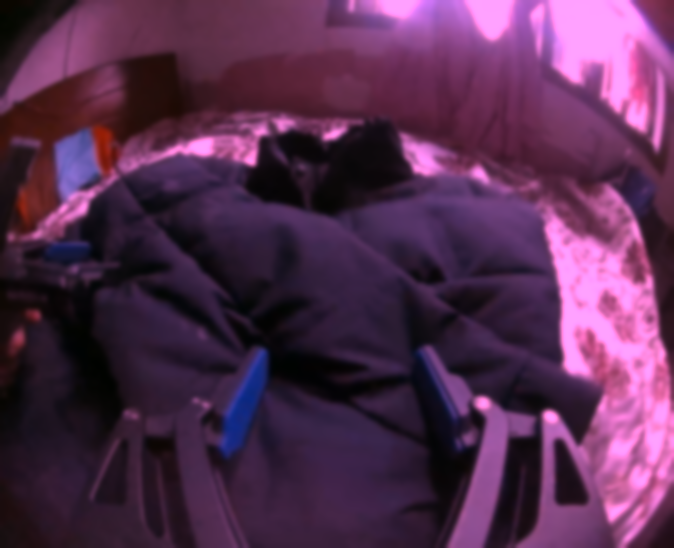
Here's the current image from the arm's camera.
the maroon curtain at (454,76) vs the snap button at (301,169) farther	the maroon curtain
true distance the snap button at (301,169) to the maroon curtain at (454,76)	32 in
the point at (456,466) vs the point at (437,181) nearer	the point at (456,466)
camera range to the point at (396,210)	7 in
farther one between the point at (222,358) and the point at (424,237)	the point at (424,237)
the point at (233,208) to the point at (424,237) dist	5 in
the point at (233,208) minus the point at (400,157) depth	-4 in
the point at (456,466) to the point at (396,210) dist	7 in
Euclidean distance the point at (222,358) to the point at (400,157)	10 in
